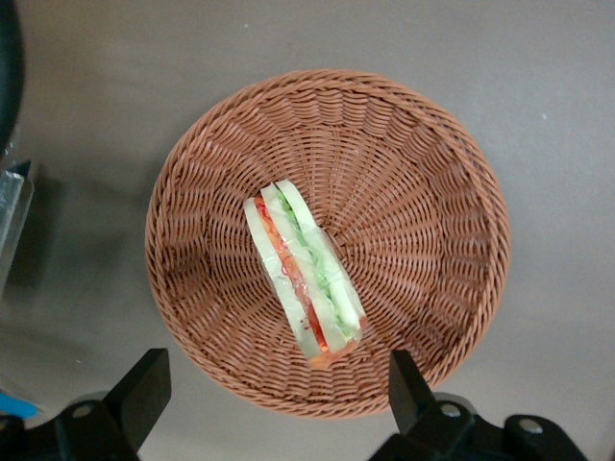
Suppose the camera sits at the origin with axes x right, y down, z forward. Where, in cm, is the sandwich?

(0.2, 3.4, 25.6)

